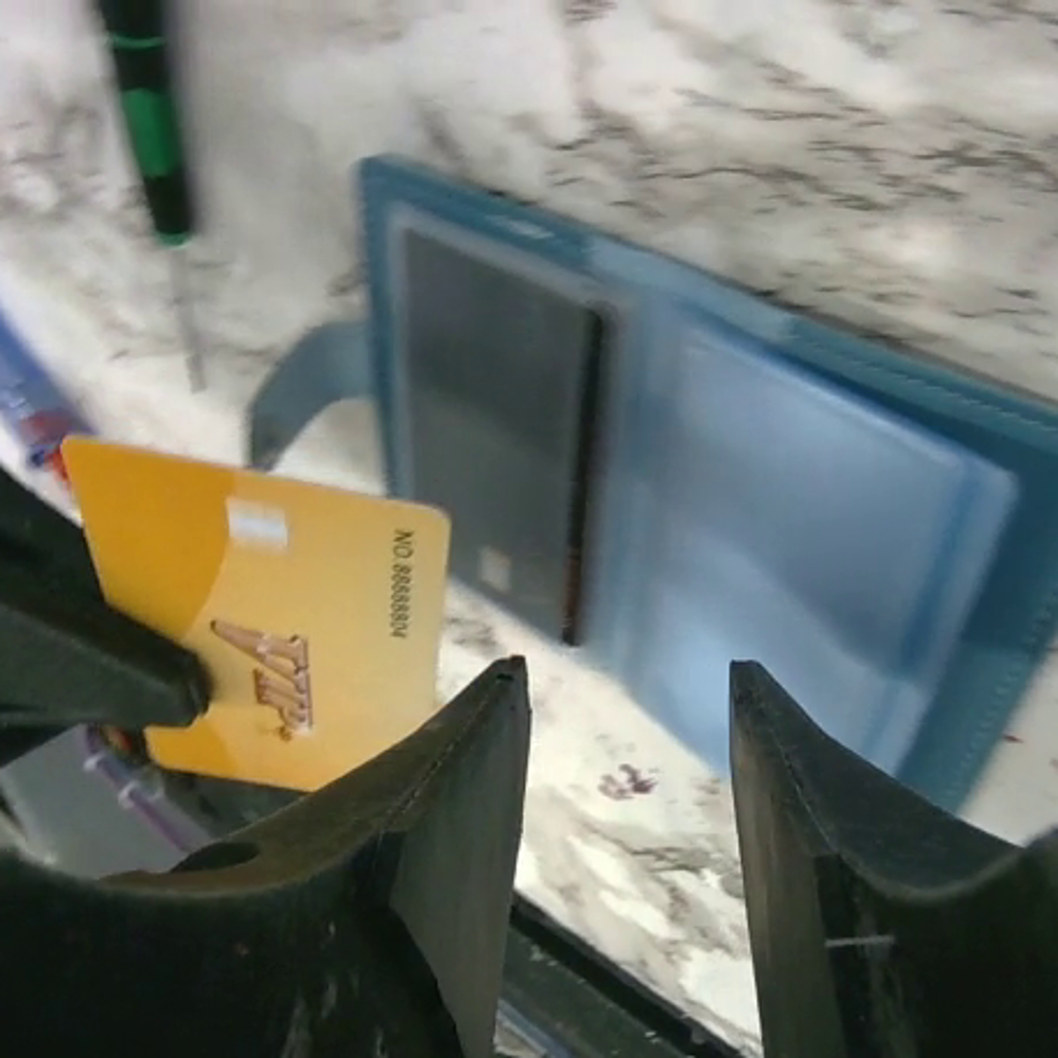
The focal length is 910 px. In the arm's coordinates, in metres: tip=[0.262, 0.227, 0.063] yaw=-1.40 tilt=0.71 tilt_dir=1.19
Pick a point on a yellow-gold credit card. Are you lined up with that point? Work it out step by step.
Yellow-gold credit card: pixel (302, 589)
Where the gripper would land if lowered vertically: (738, 591)
Gap right in the picture ≈ -0.041 m
Gap up in the picture ≈ 0.018 m
Picture right, in the arm's axes = (cos(yaw), sin(yaw)) = (cos(-1.40), sin(-1.40)) = (0.170, -0.985)
Picture up, in the arm's axes = (-sin(yaw), cos(yaw)) = (0.985, 0.170)
Move = gap right × picture right + gap up × picture up = -0.041 × (0.170, -0.985) + 0.018 × (0.985, 0.170) = (0.011, 0.043) m
Target = tip + move = (0.262, 0.227) + (0.011, 0.043) = (0.273, 0.270) m
Length of the move = √(0.011² + 0.043²) = 0.044 m
Lined up (within 0.02 m)? 0.044 ≥ 0.02, so no
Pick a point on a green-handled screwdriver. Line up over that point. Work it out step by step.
Green-handled screwdriver: pixel (153, 109)
Where the gripper would land if lowered vertically: (738, 591)
Gap right in the picture ≈ -0.164 m
Gap up in the picture ≈ 0.081 m
Picture right, in the arm's axes = (cos(yaw), sin(yaw)) = (cos(-1.40), sin(-1.40)) = (0.170, -0.985)
Picture up, in the arm's axes = (-sin(yaw), cos(yaw)) = (0.985, 0.170)
Move = gap right × picture right + gap up × picture up = -0.164 × (0.170, -0.985) + 0.081 × (0.985, 0.170) = (0.052, 0.175) m
Target = tip + move = (0.262, 0.227) + (0.052, 0.175) = (0.314, 0.402) m
Length of the move = √(0.052² + 0.175²) = 0.183 m
Lined up to begin with (within 0.02 m)? 0.183 ≥ 0.02, so no
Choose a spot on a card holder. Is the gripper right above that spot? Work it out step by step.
Card holder: pixel (704, 475)
Where the gripper would land if lowered vertically: (738, 591)
Gap right in the picture ≈ -0.007 m
Gap up in the picture ≈ 0.023 m
Picture right, in the arm's axes = (cos(yaw), sin(yaw)) = (cos(-1.40), sin(-1.40)) = (0.170, -0.985)
Picture up, in the arm's axes = (-sin(yaw), cos(yaw)) = (0.985, 0.170)
Move = gap right × picture right + gap up × picture up = -0.007 × (0.170, -0.985) + 0.023 × (0.985, 0.170) = (0.021, 0.011) m
Target = tip + move = (0.262, 0.227) + (0.021, 0.011) = (0.283, 0.238) m
Length of the move = √(0.021² + 0.011²) = 0.024 m
Lined up (within 0.02 m)? 0.024 ≥ 0.02, so no
